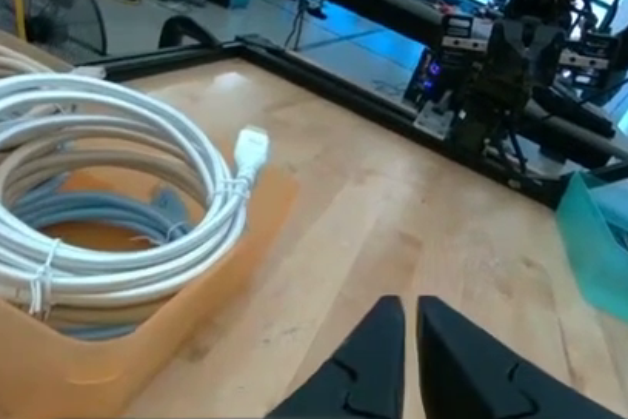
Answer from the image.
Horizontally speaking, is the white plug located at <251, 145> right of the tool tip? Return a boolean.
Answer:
False
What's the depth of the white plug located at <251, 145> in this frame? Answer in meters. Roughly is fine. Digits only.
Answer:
0.29
